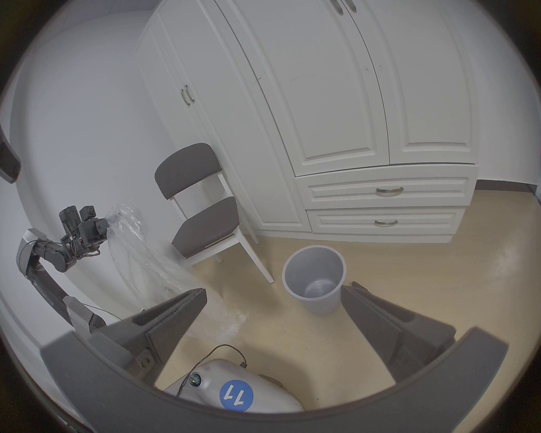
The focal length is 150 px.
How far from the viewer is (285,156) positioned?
610mm

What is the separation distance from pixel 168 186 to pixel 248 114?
0.583 metres

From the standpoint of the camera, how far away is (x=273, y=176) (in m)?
0.713

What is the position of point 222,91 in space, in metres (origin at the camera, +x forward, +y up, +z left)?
(0.507, 0.553, 0.212)

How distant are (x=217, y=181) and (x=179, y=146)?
1.277 ft

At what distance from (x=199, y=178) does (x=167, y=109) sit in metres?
0.547

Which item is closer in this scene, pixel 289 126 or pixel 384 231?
pixel 289 126

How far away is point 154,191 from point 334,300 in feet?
4.368

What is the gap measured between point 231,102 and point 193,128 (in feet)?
1.087

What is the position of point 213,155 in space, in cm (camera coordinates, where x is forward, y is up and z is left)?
(73.2, 33.4, 31.0)

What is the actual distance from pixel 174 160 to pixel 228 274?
78.9 cm

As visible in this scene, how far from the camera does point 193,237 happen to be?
56.7 centimetres

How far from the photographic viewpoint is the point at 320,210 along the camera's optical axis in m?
0.722

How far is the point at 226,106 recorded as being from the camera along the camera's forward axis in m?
0.552

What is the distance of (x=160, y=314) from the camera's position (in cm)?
5.1

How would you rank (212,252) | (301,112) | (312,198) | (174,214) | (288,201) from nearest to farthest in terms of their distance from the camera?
(301,112)
(212,252)
(312,198)
(288,201)
(174,214)

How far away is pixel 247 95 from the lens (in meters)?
0.488

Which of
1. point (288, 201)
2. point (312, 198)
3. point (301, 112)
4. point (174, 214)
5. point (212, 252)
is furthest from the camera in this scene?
point (174, 214)

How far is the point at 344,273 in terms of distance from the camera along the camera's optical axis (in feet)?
1.378

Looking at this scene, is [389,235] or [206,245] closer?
[206,245]

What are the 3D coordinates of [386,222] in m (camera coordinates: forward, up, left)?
(0.576, -0.026, -0.547)

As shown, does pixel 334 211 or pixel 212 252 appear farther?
pixel 334 211

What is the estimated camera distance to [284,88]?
0.422m
